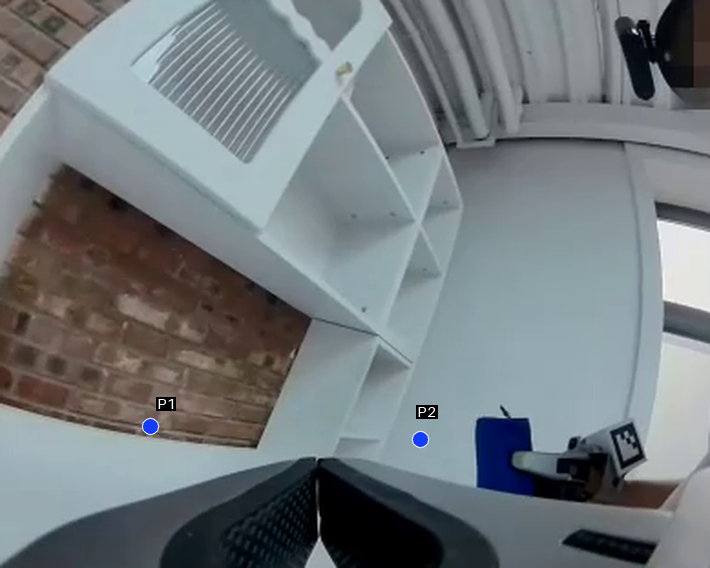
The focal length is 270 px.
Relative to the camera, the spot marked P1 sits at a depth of 477 millimeters.
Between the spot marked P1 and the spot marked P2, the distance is 985 millimeters.
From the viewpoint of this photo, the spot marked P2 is 1026 millimeters away.
